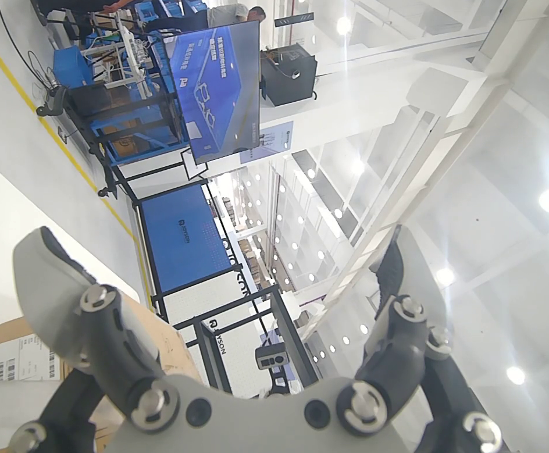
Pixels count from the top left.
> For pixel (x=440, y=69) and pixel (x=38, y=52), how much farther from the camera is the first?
Pixel (x=440, y=69) is farther from the camera than pixel (x=38, y=52) by 1.65 meters.
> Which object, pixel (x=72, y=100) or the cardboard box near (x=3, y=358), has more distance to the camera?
In this photo, of pixel (x=72, y=100) and the cardboard box near (x=3, y=358), the more distant one is pixel (x=72, y=100).
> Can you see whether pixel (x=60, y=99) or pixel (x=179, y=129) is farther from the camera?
As for pixel (x=60, y=99) and pixel (x=179, y=129), the farther away is pixel (x=179, y=129).
